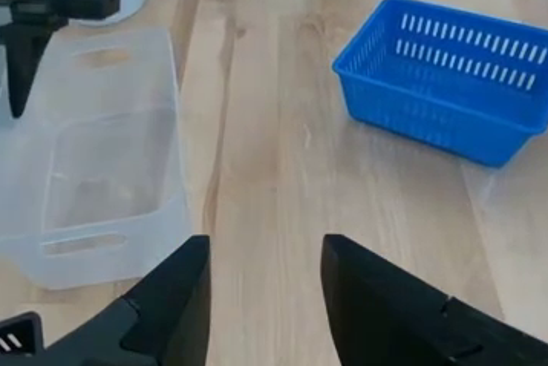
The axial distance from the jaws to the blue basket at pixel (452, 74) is thirty-four centimetres.
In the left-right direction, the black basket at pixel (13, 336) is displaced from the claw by thirteen centimetres left.
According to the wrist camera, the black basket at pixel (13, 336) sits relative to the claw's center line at fourteen centimetres down.
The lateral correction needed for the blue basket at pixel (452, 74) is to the right.
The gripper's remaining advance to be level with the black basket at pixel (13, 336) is fourteen centimetres.
